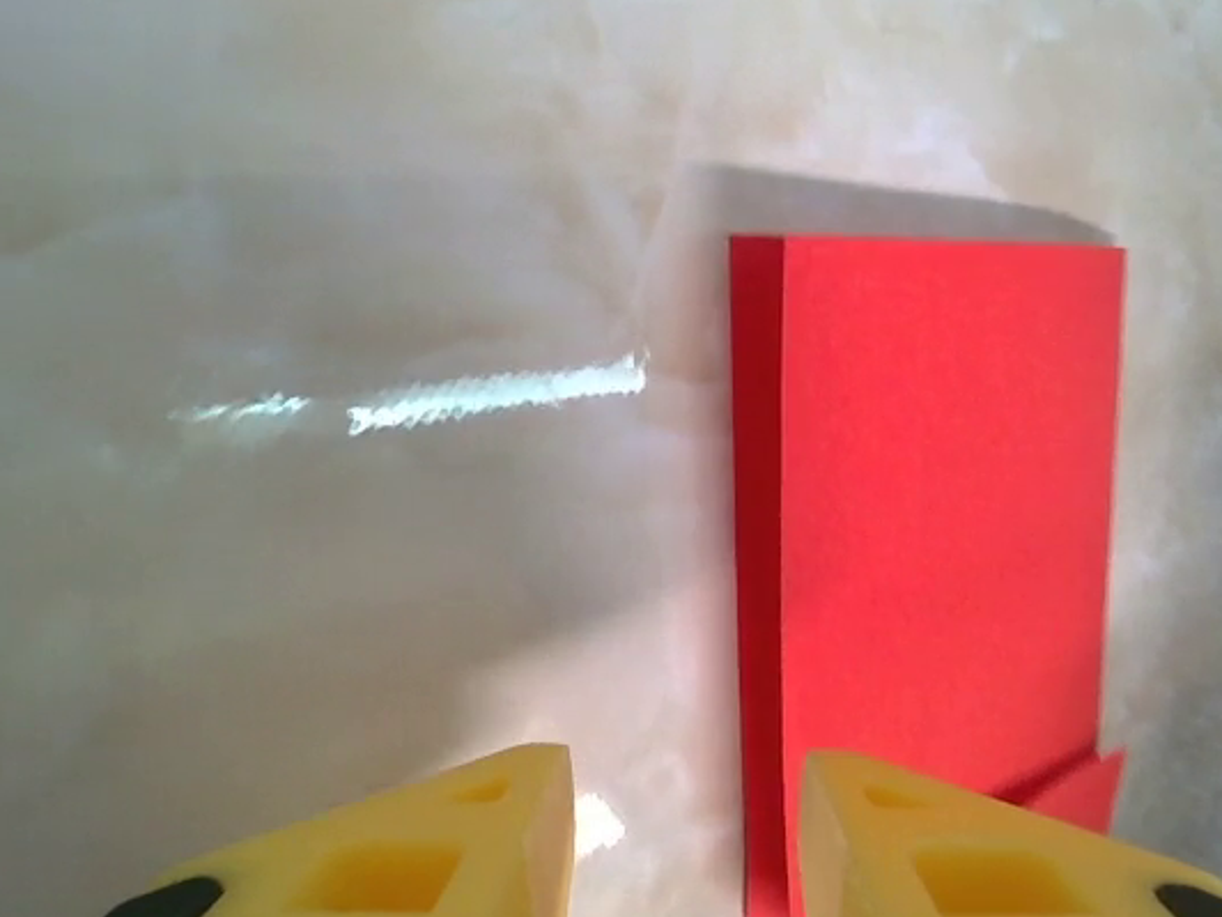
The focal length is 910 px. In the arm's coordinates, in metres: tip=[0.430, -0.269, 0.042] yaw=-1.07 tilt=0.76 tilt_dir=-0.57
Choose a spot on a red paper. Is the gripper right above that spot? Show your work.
Red paper: pixel (922, 384)
Going straight down, the gripper lands at: (587, 731)
Offset right in the picture: about 0.051 m
Offset up in the picture: about 0.041 m
Picture right, in the arm's axes = (cos(yaw), sin(yaw)) = (cos(-1.07), sin(-1.07)) = (0.480, -0.877)
Picture up, in the arm's axes = (-sin(yaw), cos(yaw)) = (0.877, 0.480)
Move = offset right * picture right + offset up * picture up = 0.051 * (0.480, -0.877) + 0.041 * (0.877, 0.480) = (0.060, -0.025) m
New position = tip + move = (0.430, -0.269) + (0.060, -0.025) = (0.490, -0.294) m
Length of the move = sqrt(0.060^2 + (-0.025)^2) = 0.065 m
Lined up (within 0.02 m)? 0.065 >= 0.02, so no
